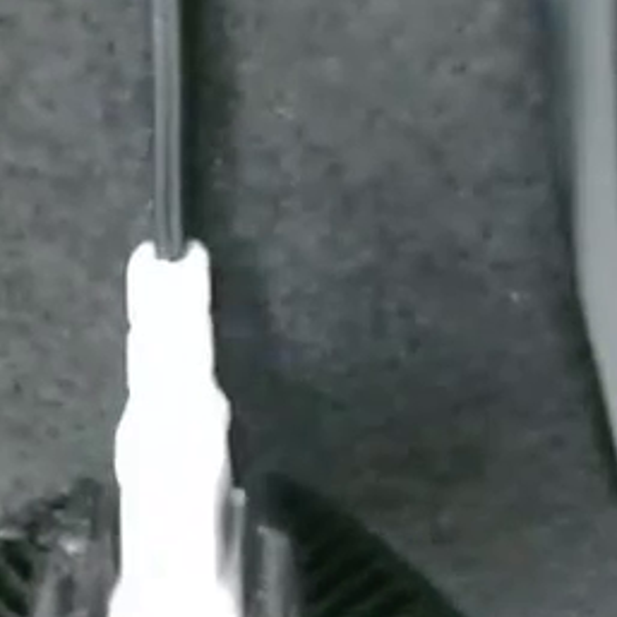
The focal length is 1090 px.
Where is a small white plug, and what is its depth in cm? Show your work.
Position in the image: (174, 598)
Edge pixels: (118, 480), (231, 480)
Apparent span = 231 - 118 = 113 px
Actual span ≈ 1.2 cm
Depth = focal length × actual span / apparent span = 1090 × 1.2 / 113 = 11.6 cm
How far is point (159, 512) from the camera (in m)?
0.11
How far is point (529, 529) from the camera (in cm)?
12.9
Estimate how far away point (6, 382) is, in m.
0.12
